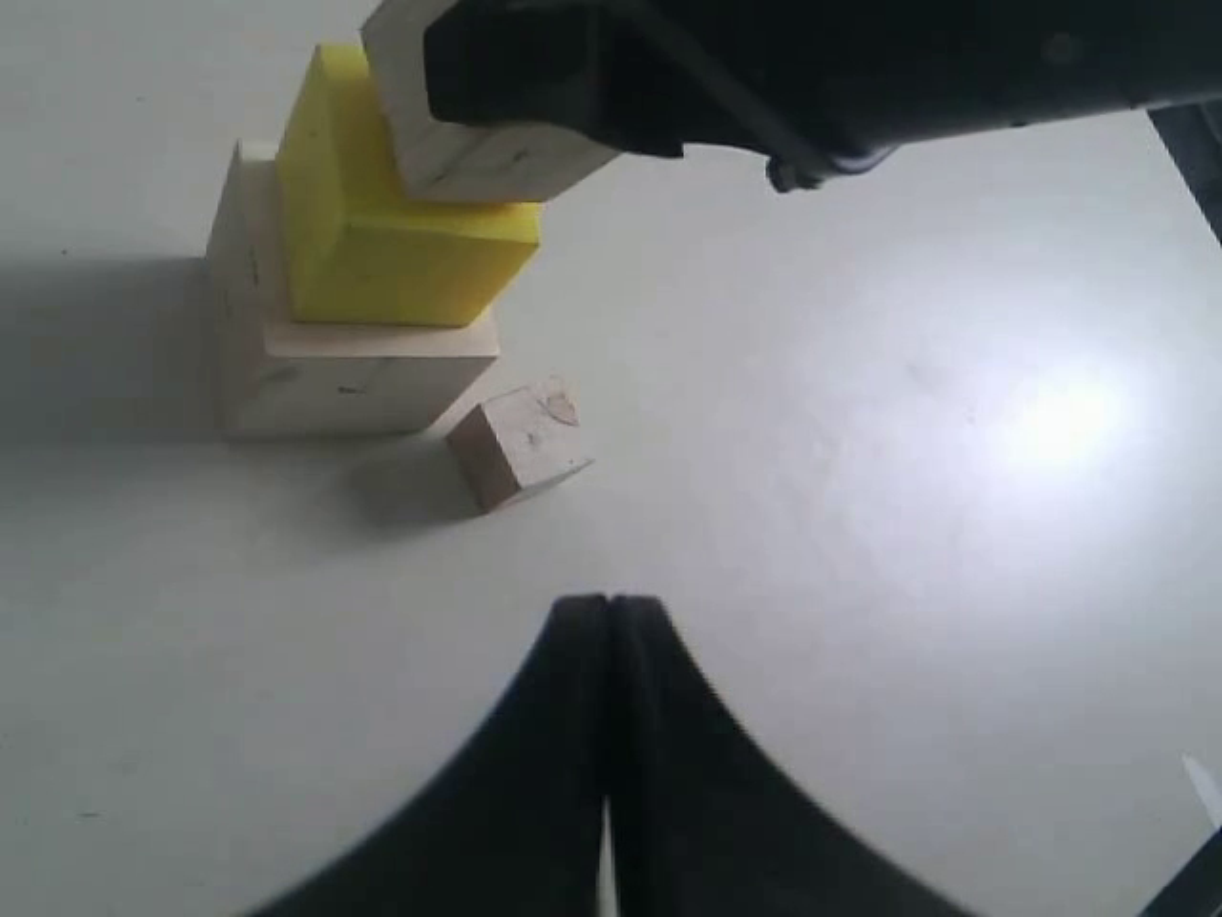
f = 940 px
where is the yellow cube at 375,256 relative to the small wood cube at 516,447 in camera left/right, up/down, forward/back terms? [millimetres] Positive means right and down and forward.
[-31, -59, -99]
Does the small wood cube at 516,447 have a width below 100 mm? Write 1 for yes and 0 for no.
1
